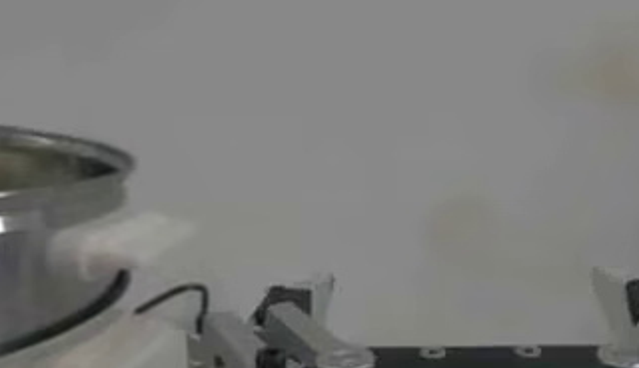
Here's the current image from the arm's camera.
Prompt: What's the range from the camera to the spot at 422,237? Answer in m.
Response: Roughly 0.698 meters from the viewpoint.

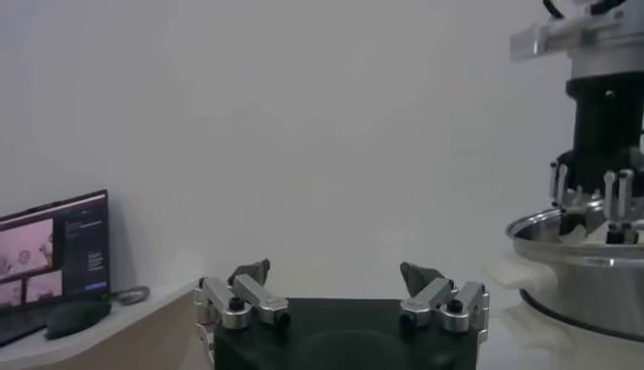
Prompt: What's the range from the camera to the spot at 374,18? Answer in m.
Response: Roughly 0.715 meters from the viewpoint.

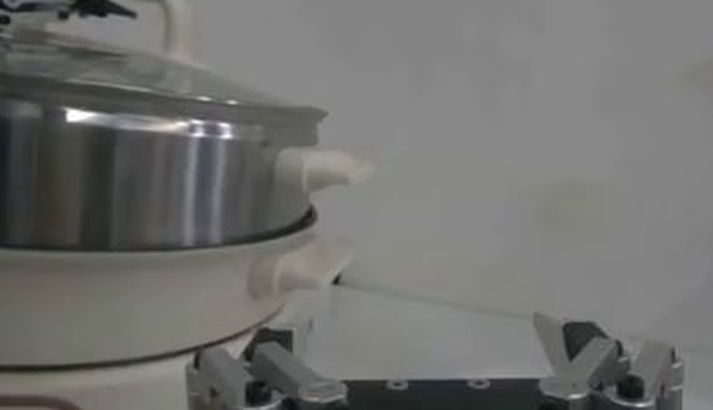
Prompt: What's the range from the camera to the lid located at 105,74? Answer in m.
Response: Roughly 0.275 meters from the viewpoint.

